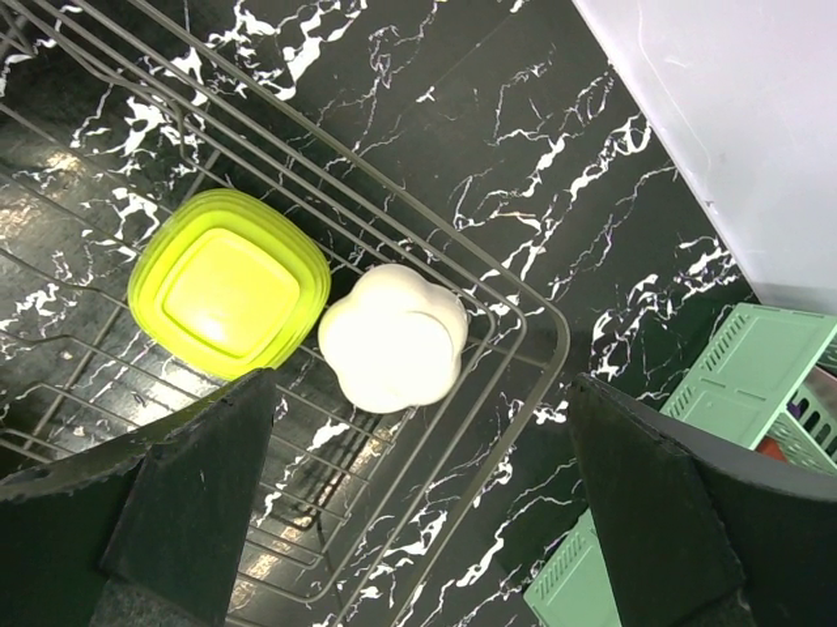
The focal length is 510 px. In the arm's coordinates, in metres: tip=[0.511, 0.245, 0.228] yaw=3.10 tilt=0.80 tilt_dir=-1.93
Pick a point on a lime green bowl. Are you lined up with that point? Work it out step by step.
Lime green bowl: pixel (228, 288)
Where the gripper would land, going straight down: (332, 319)
Error right in the image ~ -0.058 m
Error up in the image ~ 0.023 m
Image right, in the arm's axes = (cos(yaw), sin(yaw)) = (cos(3.10), sin(3.10)) = (-0.999, 0.042)
Image up, in the arm's axes = (-sin(yaw), cos(yaw)) = (-0.042, -0.999)
Move = error right * image right + error up * image up = -0.058 * (-0.999, 0.042) + 0.023 * (-0.042, -0.999) = (0.057, -0.025) m
Target = tip + move = (0.511, 0.245) + (0.057, -0.025) = (0.568, 0.220) m
Distance to move = sqrt(0.057**2 + (-0.025)**2) = 0.062 m
Lined up (within 0.02 m)? 0.062 >= 0.02, so no
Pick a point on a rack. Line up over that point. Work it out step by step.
Rack: pixel (106, 382)
Where the gripper would land, going straight down: (332, 319)
Error right in the image ~ -0.137 m
Error up in the image ~ -0.039 m
Image right, in the arm's axes = (cos(yaw), sin(yaw)) = (cos(3.10), sin(3.10)) = (-0.999, 0.042)
Image up, in the arm's axes = (-sin(yaw), cos(yaw)) = (-0.042, -0.999)
Move = error right * image right + error up * image up = -0.137 * (-0.999, 0.042) + (-0.039) * (-0.042, -0.999) = (0.139, 0.033) m
Target = tip + move = (0.511, 0.245) + (0.139, 0.033) = (0.650, 0.278) m
Distance to move = sqrt(0.139**2 + 0.033**2) = 0.143 m
Lined up already (within 0.02 m)? 0.143 >= 0.02, so no
